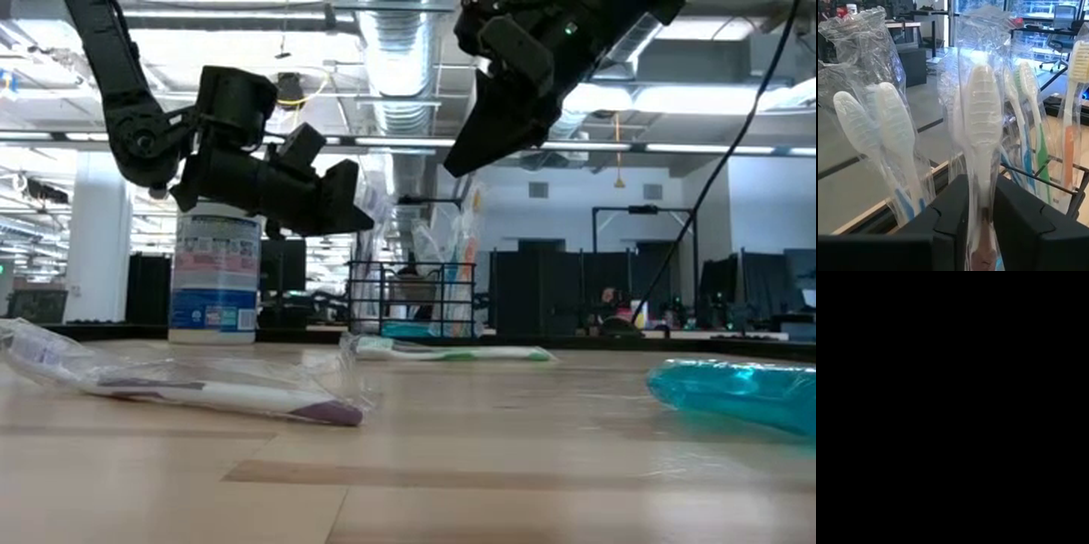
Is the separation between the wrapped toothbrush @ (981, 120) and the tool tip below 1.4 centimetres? No.
